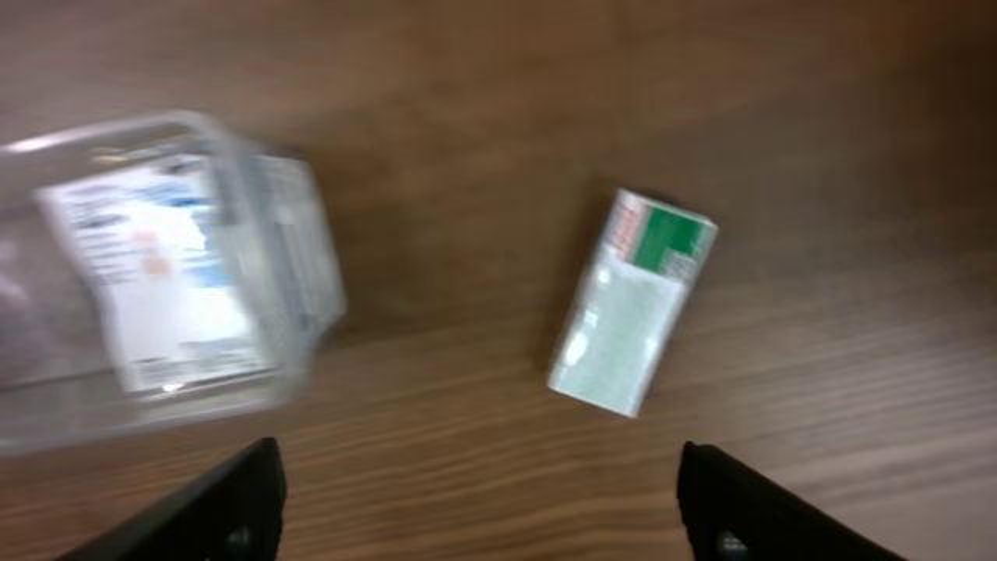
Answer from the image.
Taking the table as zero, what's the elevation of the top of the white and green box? 0.03 metres
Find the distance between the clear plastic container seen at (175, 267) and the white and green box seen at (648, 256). 0.24 metres
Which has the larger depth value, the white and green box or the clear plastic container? the white and green box
